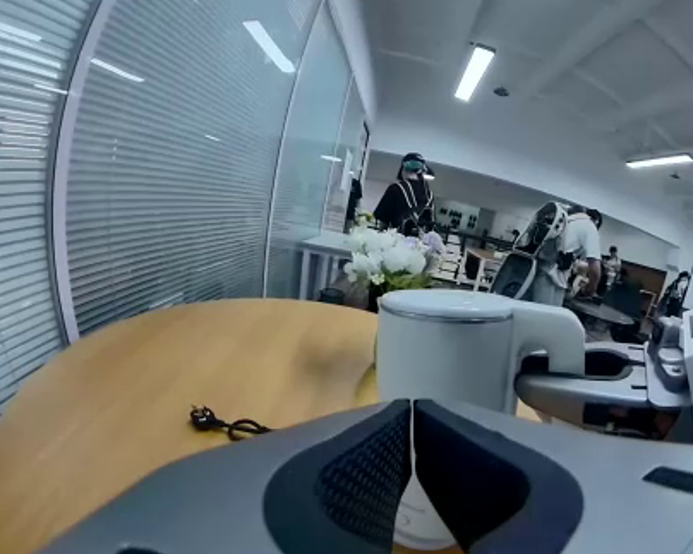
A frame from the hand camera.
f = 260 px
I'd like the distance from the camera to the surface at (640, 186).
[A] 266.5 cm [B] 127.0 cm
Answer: A
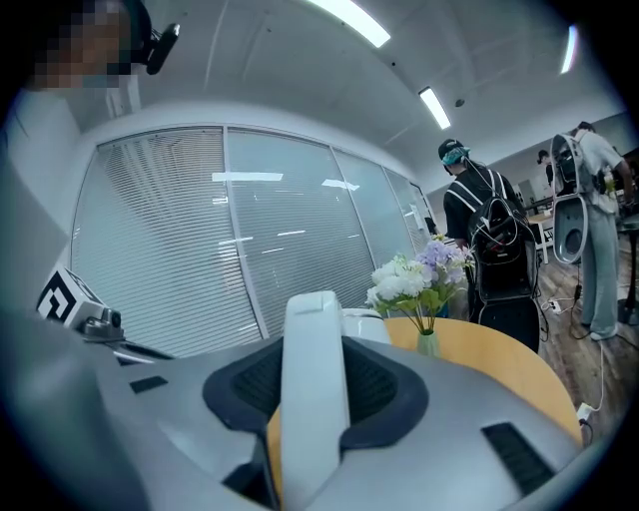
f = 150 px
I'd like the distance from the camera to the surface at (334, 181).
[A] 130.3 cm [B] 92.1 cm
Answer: A
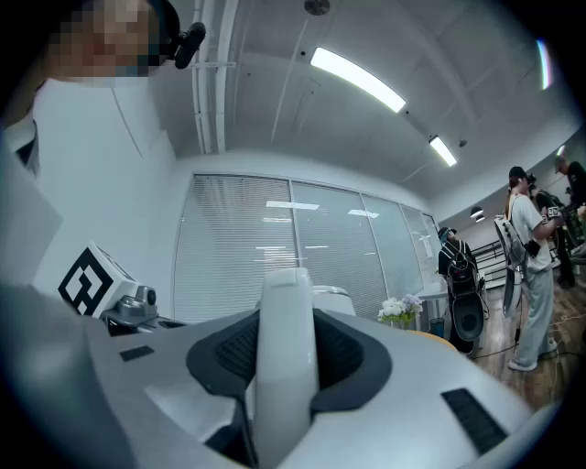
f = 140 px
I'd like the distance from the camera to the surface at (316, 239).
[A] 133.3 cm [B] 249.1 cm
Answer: A
